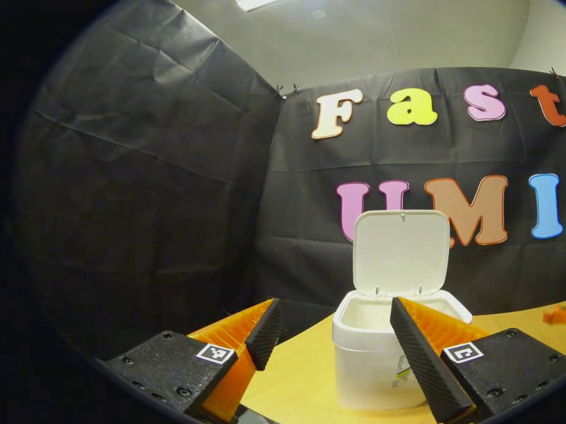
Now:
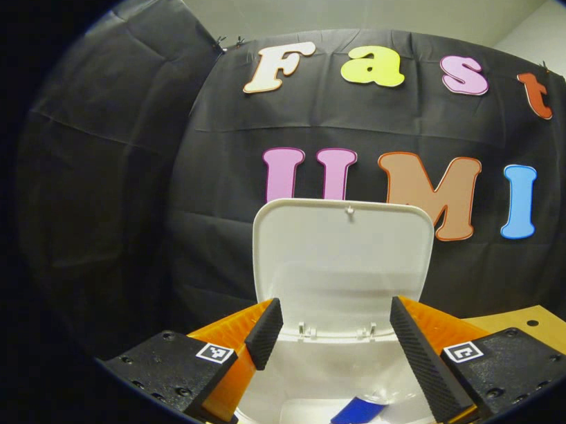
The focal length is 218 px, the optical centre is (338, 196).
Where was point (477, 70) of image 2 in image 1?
[495, 95]
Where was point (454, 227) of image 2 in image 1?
[490, 233]
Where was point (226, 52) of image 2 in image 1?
[286, 100]
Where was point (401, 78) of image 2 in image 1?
[435, 116]
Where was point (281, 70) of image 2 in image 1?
[339, 117]
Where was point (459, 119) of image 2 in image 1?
[485, 143]
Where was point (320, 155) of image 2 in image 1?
[380, 187]
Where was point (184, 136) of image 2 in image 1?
[266, 175]
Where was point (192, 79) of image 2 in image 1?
[265, 128]
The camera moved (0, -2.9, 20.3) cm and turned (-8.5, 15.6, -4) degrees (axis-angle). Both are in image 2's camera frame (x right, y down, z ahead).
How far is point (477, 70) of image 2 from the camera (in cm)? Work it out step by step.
Same point in image 1: (495, 95)
Lens distortion: too large to triangulate
Estimated depth ≈ 58.1 cm
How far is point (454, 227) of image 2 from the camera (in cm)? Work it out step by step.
Same point in image 1: (490, 233)
Lens distortion: too large to triangulate
Estimated depth ≈ 60.0 cm
